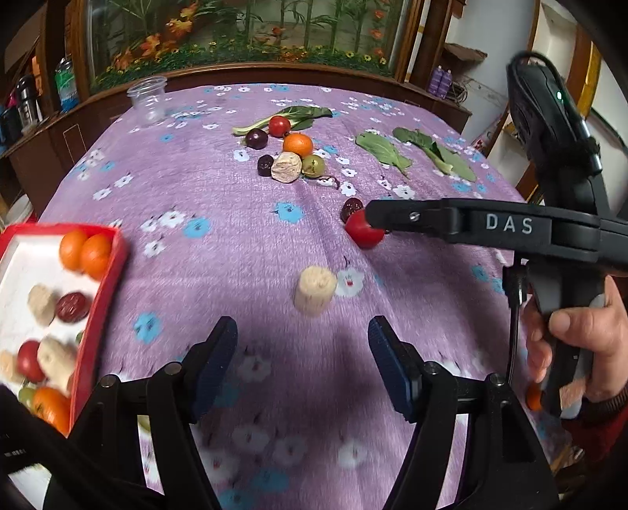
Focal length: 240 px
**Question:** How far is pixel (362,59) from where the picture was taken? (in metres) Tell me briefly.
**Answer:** Around 1.010 m.

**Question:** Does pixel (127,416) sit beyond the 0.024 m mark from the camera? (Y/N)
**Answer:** Y.

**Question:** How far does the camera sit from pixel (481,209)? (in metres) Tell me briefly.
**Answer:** 0.074 m from the camera.

